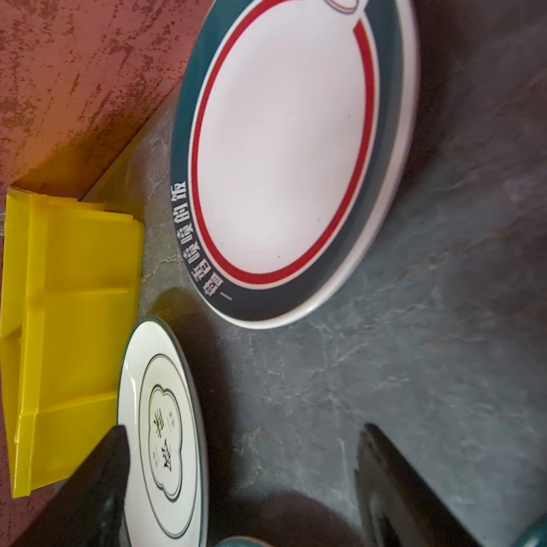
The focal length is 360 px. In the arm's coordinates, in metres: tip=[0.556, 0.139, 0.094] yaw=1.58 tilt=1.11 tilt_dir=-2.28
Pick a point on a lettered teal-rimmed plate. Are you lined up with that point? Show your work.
Lettered teal-rimmed plate: at (295, 113)
Where the gripper would land, going straight down: (397, 405)
Gap right in the image ≈ -0.040 m
Gap up in the image ≈ 0.123 m
Image right, in the arm's axes = (cos(yaw), sin(yaw)) = (cos(1.58), sin(1.58)) = (-0.009, 1.000)
Image up, in the arm's axes = (-sin(yaw), cos(yaw)) = (-1.000, -0.009)
Move = gap right × image right + gap up × image up = -0.040 × (-0.009, 1.000) + 0.123 × (-1.000, -0.009) = (-0.123, -0.041) m
Goal = tip + move = (0.556, 0.139) + (-0.123, -0.041) = (0.433, 0.098) m
Distance to move = √((-0.123)² + (-0.041)²) = 0.130 m
Lined up (within 0.02 m)? 0.130 ≥ 0.02, so no
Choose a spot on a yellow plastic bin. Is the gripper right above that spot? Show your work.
Yellow plastic bin: at (72, 247)
Where the gripper would land, going straight down: (397, 405)
Gap right in the image ≈ -0.248 m
Gap up in the image ≈ 0.080 m
Image right, in the arm's axes = (cos(yaw), sin(yaw)) = (cos(1.58), sin(1.58)) = (-0.009, 1.000)
Image up, in the arm's axes = (-sin(yaw), cos(yaw)) = (-1.000, -0.009)
Move = gap right × image right + gap up × image up = -0.248 × (-0.009, 1.000) + 0.080 × (-1.000, -0.009) = (-0.078, -0.249) m
Goal = tip + move = (0.556, 0.139) + (-0.078, -0.249) = (0.478, -0.110) m
Distance to move = √((-0.078)² + (-0.249)²) = 0.261 m
Lined up (within 0.02 m)? 0.261 ≥ 0.02, so no
